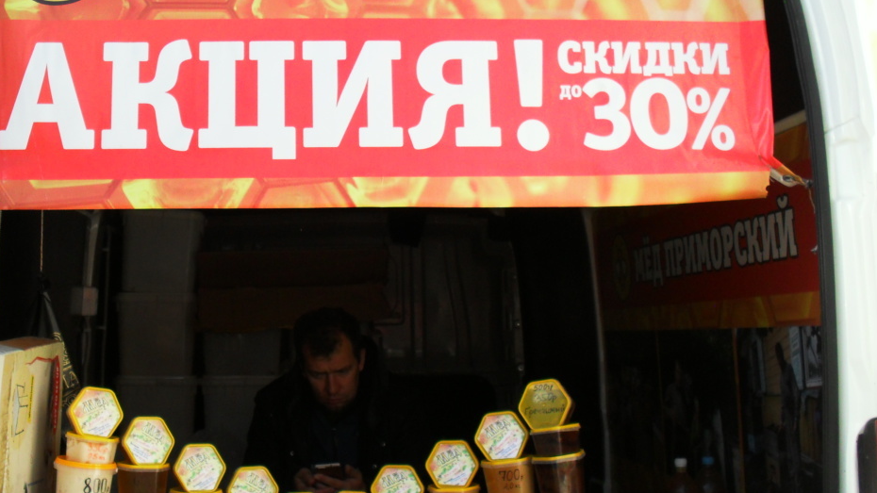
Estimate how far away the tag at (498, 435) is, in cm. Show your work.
Endpoints: (474, 436), (527, 436)
True size ~ 10.9 cm
Apparent size = 527 - 474 = 53 px
Focal length ~ 1140 px
Distance from the camera = focal length * true size / apparent size = 1140 * 10.9 / 53 = 234.5 cm
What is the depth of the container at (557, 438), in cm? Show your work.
Endpoints: (529, 436), (580, 427)
True size ~ 11.1 cm
Apparent size = sqrt((580 - 529)**2 + (436 - 427)**2) = 52 px
Distance from the camera = focal length * true size / apparent size = 1140 * 11.1 / 52 = 243.3 cm
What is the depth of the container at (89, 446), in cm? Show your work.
Endpoints: (66, 445), (116, 452)
True size ~ 10.7 cm
Apparent size = sqrt((116 - 66)**2 + (452 - 445)**2) = 50 px
Distance from the camera = focal length * true size / apparent size = 1140 * 10.7 / 50 = 244.0 cm
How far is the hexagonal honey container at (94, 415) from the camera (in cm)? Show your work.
Endpoints: (66, 413), (123, 413)
True size ~ 11.8 cm
Apparent size = 123 - 66 = 57 px
Distance from the camera = focal length * true size / apparent size = 1140 * 11.8 / 57 = 236.0 cm
